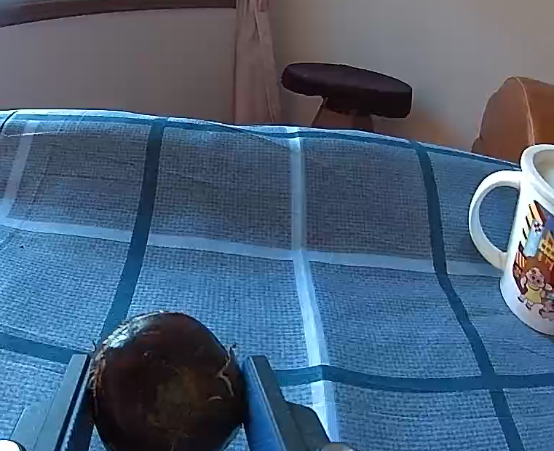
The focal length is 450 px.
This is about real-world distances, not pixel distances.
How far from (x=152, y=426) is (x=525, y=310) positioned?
0.857ft

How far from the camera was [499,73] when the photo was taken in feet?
6.518

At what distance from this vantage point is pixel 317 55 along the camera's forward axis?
2362 mm

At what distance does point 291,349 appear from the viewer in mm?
218

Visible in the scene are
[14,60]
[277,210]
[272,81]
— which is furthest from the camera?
[272,81]

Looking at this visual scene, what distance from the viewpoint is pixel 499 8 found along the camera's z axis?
6.051 ft

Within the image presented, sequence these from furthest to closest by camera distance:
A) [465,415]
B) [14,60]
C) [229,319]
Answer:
1. [14,60]
2. [229,319]
3. [465,415]

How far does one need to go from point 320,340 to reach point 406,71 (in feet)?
7.422

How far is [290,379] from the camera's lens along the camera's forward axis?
199mm

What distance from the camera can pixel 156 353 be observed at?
0.328 ft

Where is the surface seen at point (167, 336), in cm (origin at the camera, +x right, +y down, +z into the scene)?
(-2.6, 2.7, 10.4)

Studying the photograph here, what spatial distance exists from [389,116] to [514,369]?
5.874 feet

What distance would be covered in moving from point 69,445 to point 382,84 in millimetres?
2012

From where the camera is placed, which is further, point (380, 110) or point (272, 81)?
point (272, 81)

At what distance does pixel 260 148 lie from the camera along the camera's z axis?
32.5cm

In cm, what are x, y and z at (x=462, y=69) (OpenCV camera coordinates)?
(99.1, -78.5, 206.9)

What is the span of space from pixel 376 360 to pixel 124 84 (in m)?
1.668

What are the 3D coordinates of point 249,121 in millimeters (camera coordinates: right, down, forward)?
(-136, -563, 2388)

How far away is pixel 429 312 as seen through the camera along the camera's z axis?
0.867 ft

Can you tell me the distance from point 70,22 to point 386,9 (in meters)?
1.574

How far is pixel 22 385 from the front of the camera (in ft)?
0.550

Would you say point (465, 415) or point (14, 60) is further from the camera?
point (14, 60)

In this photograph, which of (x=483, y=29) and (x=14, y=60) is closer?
(x=14, y=60)
